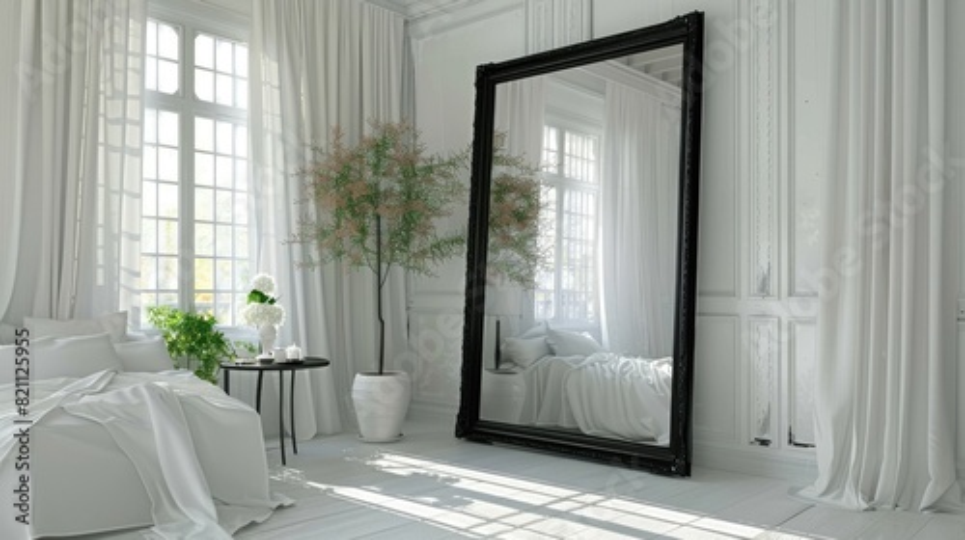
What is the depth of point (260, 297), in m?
5.043
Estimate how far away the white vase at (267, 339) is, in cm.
507.4
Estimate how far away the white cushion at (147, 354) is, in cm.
460.9
